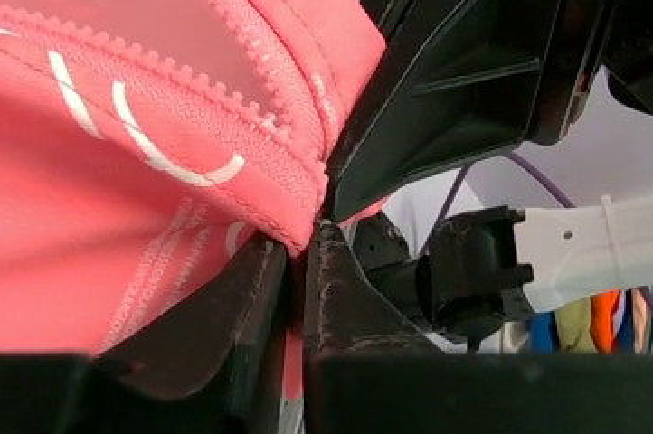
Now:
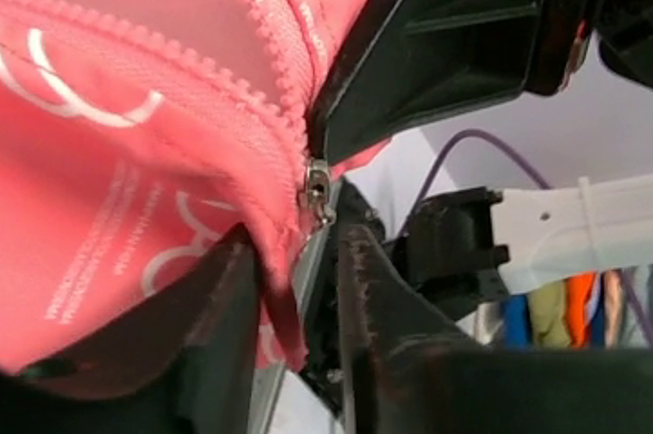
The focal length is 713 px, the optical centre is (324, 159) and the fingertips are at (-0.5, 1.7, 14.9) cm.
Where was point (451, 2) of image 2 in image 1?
[458, 59]
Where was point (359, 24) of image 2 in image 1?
[369, 89]
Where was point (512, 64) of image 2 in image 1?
[515, 115]
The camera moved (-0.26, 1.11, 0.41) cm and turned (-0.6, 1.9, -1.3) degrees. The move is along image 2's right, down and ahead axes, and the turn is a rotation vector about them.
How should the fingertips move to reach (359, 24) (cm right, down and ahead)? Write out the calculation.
Match in image 1: (369, 89)
Lens distortion: small
Corrected for the turn = (369, 89) rotated by (0.6, -1.9, 1.3) degrees = (347, 82)
Shift in y = 82 − 24 = 58 px
Pixels from centre = 82 − 159 = -77 px
Depth = (focal length × move down − pixels from centre × move ahead) ÷ shift = (713 × 1.11 − (-77) × 0.41) ÷ 58 = (791.43 − (-31.57)) ÷ 58 = 823 ÷ 58 = 14.2 cm
Right of the camera = (x − centre x) × depth ÷ focal length = (359 − 324) × 14.2 ÷ 713 = 0.7 cm
Down from the camera = (y − centre y) × depth ÷ focal length = (24 − 159) × 14.2 ÷ 713 = -2.7 cm
Offset = (right, down, depth) − fingertips = (0.7, -2.7, 14.2) − (-0.5, 1.7, 14.9) = (1.2, -4.4, -0.7) cm
If I closed now, would that point be between the fingertips? no
